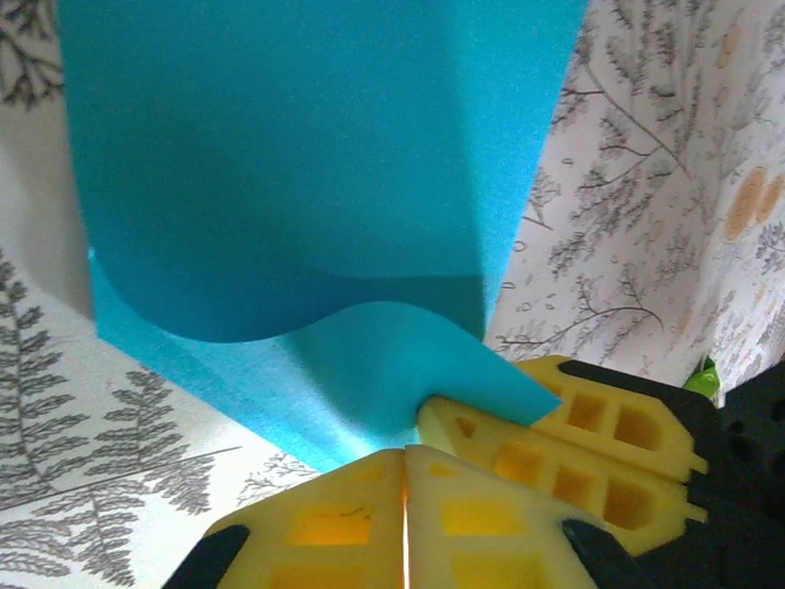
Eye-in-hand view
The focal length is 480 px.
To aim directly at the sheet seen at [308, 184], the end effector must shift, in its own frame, up.
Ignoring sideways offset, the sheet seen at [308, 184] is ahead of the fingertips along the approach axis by 1.7 centimetres.
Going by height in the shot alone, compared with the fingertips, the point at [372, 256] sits higher.
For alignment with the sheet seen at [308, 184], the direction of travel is left.
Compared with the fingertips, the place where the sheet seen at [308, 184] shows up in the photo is higher.
